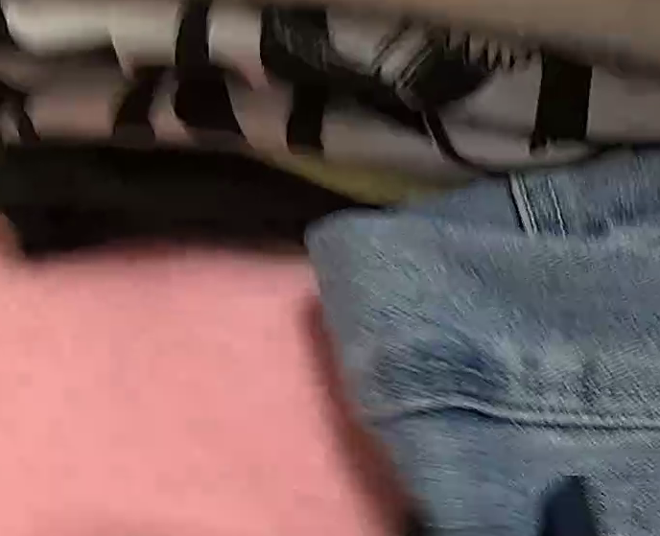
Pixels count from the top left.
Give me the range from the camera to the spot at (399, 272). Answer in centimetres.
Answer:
Approx. 12.4 cm.
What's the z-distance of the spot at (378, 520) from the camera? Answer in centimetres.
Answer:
Approx. 11.9 cm.
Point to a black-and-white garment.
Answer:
(347, 102)
